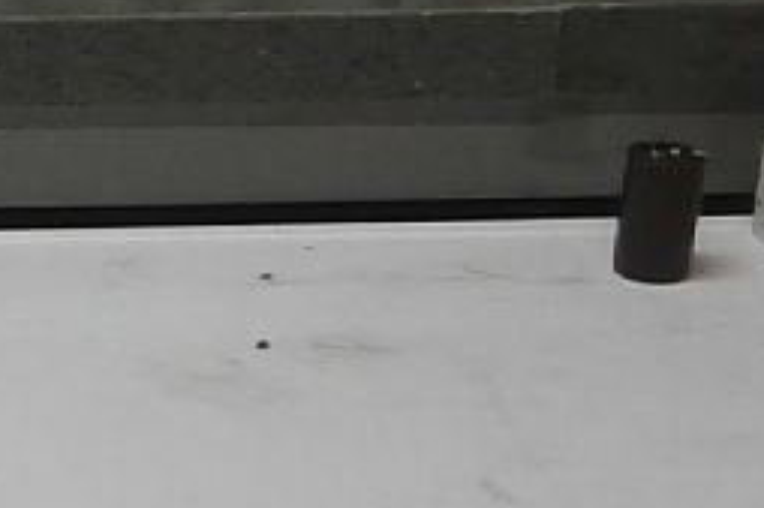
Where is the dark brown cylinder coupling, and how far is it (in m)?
(657, 217), 0.578 m
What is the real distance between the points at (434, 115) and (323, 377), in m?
0.178
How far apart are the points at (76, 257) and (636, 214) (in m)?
0.230
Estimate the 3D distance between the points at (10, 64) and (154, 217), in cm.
9.7
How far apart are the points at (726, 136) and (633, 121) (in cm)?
4.5
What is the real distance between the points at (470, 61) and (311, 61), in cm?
6.6
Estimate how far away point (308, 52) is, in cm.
62.0
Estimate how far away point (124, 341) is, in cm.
55.5
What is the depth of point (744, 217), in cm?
63.9
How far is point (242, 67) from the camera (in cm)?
62.5
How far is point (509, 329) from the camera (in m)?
0.555
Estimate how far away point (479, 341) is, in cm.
54.7
